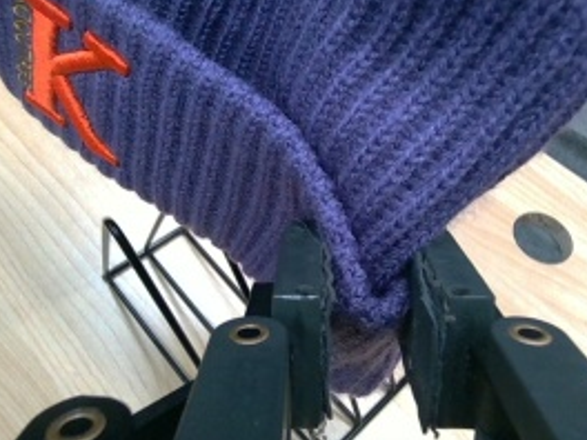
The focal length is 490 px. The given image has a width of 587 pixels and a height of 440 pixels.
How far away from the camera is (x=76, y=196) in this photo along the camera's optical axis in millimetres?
380

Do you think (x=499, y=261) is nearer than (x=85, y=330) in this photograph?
No

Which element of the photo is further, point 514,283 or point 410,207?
point 514,283

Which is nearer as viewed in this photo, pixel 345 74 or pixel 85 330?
pixel 345 74

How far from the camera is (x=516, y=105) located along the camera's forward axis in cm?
6.7

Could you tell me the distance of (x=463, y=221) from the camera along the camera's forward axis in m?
0.384

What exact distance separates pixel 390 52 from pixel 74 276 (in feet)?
1.058

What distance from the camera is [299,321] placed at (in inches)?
2.65

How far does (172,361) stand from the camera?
311 mm

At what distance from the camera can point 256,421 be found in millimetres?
50

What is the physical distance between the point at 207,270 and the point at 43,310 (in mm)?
110

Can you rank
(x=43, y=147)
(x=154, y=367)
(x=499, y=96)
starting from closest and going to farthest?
(x=499, y=96), (x=154, y=367), (x=43, y=147)

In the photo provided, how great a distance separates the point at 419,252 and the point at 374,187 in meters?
0.013

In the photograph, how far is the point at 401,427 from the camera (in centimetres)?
29.4

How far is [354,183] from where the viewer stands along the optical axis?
0.079m

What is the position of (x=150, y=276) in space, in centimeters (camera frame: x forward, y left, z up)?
(34.1, 9.9, -4.0)

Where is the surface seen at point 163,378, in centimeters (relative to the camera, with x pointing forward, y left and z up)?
(30.6, 8.1, -10.0)

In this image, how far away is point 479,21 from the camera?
66 mm

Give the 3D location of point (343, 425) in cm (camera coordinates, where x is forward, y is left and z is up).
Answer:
(29.3, -3.1, -12.6)

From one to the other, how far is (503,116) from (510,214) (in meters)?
0.352

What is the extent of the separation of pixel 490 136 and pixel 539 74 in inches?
0.42

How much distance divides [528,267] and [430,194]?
13.01 inches

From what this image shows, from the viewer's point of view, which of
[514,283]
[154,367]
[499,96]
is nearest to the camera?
[499,96]
